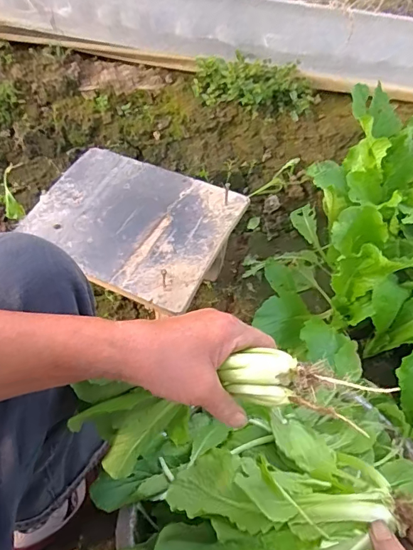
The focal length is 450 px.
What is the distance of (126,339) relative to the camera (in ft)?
1.040

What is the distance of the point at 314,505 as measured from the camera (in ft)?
1.335

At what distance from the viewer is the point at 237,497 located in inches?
17.94

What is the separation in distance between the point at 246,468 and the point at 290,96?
70.7 centimetres

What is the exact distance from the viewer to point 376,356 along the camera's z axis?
2.589 feet

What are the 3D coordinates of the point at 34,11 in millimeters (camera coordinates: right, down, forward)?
(-329, -494, 876)

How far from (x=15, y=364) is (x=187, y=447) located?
13.47 inches

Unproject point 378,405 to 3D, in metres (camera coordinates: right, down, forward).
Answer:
(0.235, 0.185, 0.633)

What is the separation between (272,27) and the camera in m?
0.845

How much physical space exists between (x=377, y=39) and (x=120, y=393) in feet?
2.507

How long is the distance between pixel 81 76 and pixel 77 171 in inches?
12.86

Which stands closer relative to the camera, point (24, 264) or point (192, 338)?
point (192, 338)

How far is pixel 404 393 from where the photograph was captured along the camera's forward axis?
2.116 feet

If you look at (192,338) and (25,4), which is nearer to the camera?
(192,338)

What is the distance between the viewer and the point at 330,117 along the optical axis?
0.928 metres

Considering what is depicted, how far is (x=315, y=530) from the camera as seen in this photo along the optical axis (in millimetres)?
388

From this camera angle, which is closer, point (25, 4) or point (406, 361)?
point (406, 361)

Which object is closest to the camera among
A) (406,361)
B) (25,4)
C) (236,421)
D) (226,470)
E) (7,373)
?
(7,373)

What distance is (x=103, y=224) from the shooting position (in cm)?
69.3

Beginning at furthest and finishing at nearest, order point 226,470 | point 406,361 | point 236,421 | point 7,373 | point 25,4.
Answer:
point 25,4 > point 406,361 > point 226,470 > point 236,421 > point 7,373

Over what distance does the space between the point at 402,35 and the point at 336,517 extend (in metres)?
0.777

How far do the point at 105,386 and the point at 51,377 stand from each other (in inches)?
2.58

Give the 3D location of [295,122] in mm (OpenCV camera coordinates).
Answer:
(169, -288, 912)
